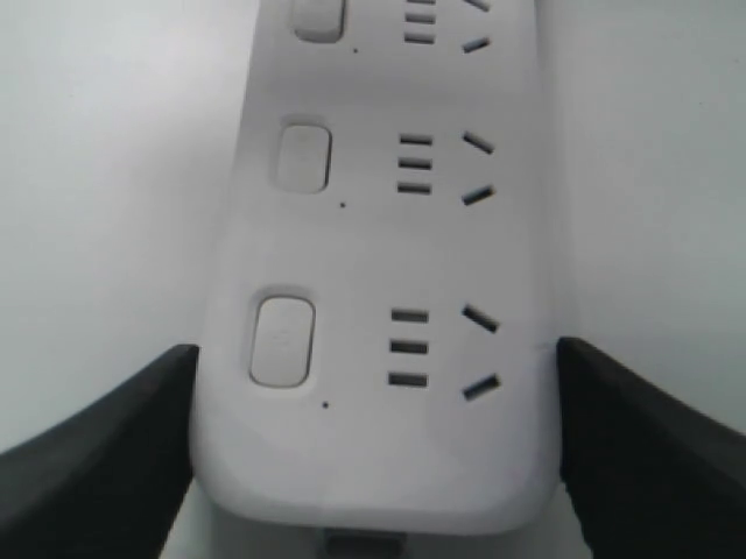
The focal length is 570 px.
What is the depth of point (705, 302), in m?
0.158
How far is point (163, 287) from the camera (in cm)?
15.2
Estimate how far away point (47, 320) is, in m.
0.147
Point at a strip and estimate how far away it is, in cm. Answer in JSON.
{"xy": [373, 443], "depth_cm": 9.9}
